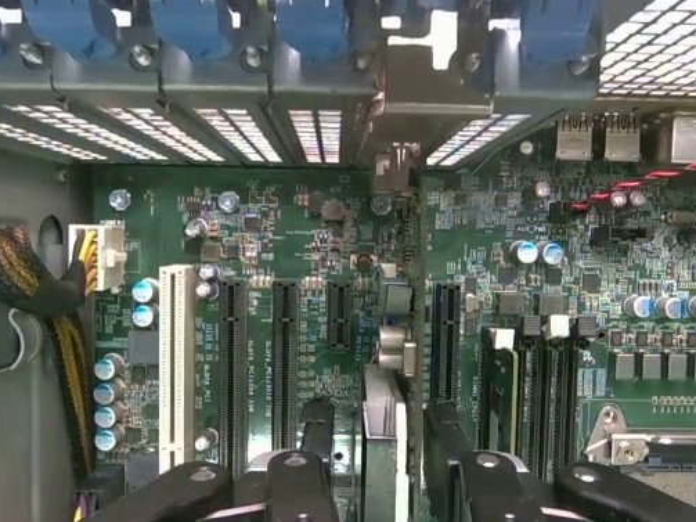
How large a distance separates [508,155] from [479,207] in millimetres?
23

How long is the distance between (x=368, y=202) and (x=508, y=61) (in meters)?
0.113

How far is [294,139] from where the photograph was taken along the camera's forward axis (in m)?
0.151

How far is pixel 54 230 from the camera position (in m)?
0.197

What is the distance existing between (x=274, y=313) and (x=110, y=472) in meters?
0.087

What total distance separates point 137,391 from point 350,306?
89 millimetres

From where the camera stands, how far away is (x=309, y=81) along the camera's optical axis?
0.334 feet

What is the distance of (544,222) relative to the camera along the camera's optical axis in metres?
0.212

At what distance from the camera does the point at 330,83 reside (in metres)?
0.102

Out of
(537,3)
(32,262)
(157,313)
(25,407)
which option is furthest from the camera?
(157,313)

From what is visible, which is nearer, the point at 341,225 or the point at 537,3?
the point at 537,3

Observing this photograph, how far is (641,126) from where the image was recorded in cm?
20.0

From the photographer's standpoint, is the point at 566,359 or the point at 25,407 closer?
the point at 25,407

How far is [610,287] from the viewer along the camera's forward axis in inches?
8.42

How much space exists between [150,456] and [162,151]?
0.117 meters

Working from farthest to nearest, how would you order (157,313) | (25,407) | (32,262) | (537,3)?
(157,313), (25,407), (32,262), (537,3)

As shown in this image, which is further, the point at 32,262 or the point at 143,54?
the point at 32,262

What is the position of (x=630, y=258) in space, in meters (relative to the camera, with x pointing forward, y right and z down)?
(0.214, 0.111, -0.001)

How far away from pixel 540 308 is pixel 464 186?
2.17 inches

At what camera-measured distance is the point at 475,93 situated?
0.105 meters

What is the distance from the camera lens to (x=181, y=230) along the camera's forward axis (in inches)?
8.24

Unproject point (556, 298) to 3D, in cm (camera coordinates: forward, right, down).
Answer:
(20.8, 8.0, 1.4)

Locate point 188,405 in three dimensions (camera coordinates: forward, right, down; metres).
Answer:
(0.204, -0.060, 0.054)
